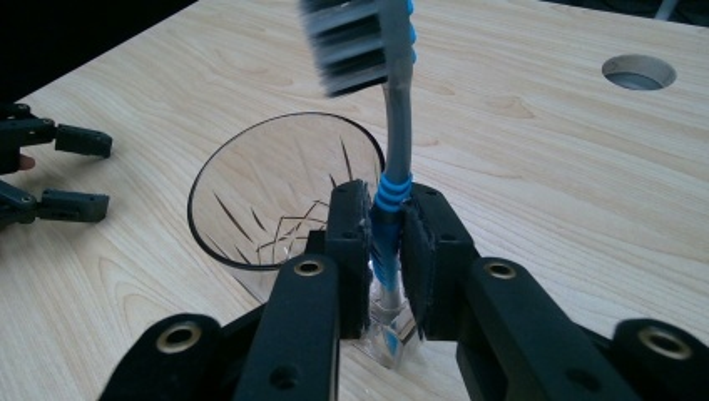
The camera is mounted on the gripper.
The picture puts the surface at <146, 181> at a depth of 30.3 centimetres.
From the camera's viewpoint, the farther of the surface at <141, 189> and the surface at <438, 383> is the surface at <141, 189>.
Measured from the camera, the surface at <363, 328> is 8.2 centimetres away.
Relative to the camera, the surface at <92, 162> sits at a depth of 33.1 centimetres.
